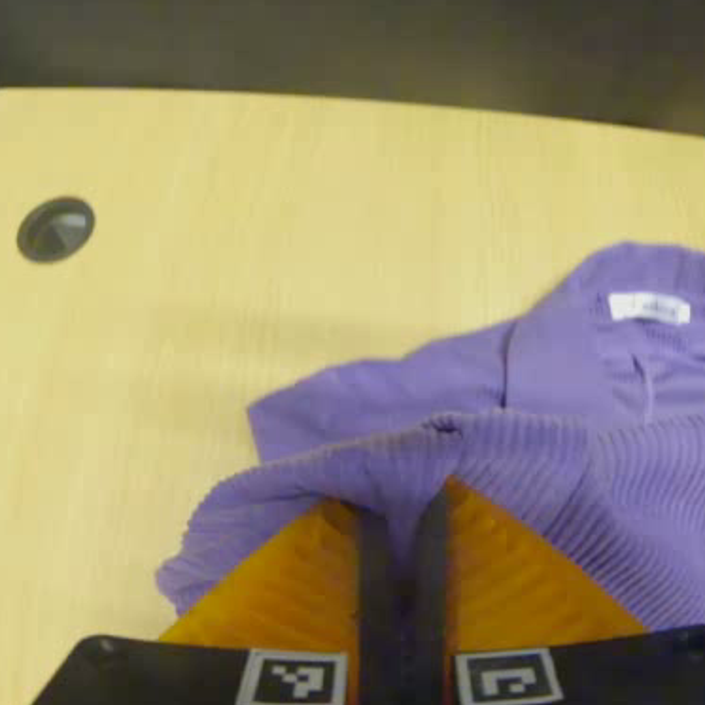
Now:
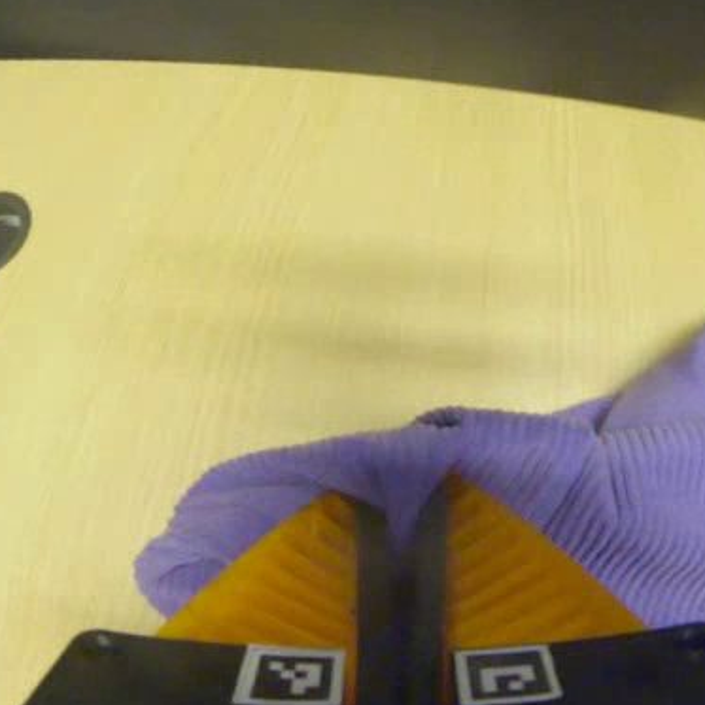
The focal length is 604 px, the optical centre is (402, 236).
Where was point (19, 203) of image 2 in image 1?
[80, 204]
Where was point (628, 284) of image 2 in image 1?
[534, 250]
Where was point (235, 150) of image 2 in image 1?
[249, 161]
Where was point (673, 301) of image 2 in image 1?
[567, 262]
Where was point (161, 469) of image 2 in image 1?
[217, 381]
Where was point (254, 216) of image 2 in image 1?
[268, 209]
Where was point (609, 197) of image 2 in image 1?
[522, 191]
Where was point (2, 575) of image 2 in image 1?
[95, 472]
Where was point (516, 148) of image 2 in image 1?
[454, 157]
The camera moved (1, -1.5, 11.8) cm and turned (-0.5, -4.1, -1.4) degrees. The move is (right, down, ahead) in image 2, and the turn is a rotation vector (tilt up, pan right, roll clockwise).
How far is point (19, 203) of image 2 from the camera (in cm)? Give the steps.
Same point in image 1: (80, 204)
Lens distortion: too large to triangulate
Depth by eye ~ 28.0 cm
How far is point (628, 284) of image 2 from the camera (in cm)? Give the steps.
Same point in image 1: (534, 250)
Lens distortion: too large to triangulate
Depth by eye ~ 25.7 cm
